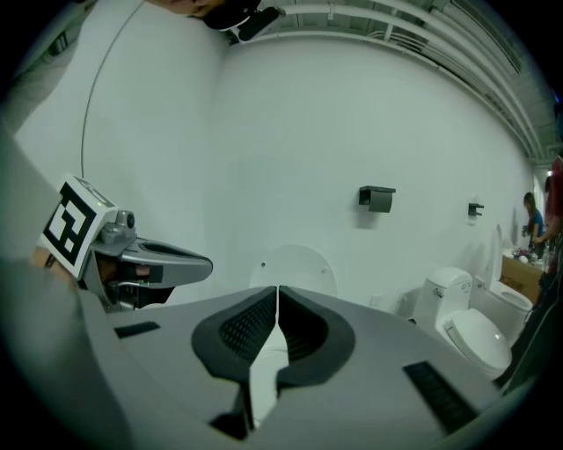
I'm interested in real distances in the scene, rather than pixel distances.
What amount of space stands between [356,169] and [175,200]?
3.557 ft

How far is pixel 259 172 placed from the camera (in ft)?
2.579

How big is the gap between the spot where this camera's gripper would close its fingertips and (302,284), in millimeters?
458

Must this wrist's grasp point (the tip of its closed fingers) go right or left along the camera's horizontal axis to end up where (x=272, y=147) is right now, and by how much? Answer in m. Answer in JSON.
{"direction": "left", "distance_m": 0.040}

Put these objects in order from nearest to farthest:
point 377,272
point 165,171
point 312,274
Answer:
point 312,274
point 165,171
point 377,272

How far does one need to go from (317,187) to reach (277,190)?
0.233m

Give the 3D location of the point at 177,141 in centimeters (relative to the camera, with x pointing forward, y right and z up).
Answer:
(60.2, -61.6, 49.0)

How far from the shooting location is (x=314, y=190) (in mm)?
740

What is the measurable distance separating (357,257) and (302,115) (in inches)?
37.35

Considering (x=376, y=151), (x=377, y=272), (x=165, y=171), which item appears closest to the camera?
(x=165, y=171)

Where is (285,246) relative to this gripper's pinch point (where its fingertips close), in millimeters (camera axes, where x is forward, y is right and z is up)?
(420, 29, -44)

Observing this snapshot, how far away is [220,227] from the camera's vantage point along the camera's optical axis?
0.883 metres

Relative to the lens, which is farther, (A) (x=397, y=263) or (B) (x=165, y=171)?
(A) (x=397, y=263)

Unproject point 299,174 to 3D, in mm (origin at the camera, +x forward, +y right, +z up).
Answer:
(744, 114, 281)

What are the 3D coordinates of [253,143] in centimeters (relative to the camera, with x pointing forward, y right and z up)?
(77.0, -16.8, 50.7)

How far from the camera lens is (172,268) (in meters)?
0.106

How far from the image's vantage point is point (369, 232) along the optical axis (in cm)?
70.8

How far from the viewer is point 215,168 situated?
2.755 feet

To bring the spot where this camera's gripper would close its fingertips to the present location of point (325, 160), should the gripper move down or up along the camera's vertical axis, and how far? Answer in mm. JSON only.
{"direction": "up", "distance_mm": 414}

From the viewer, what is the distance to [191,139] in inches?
27.52

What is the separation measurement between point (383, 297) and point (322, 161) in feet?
3.335

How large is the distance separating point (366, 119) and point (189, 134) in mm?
1141

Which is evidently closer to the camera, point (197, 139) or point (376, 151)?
point (376, 151)

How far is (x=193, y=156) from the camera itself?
2.446ft

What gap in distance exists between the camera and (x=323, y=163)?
71.0 centimetres

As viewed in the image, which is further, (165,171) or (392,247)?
(392,247)

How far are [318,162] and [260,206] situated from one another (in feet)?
1.432
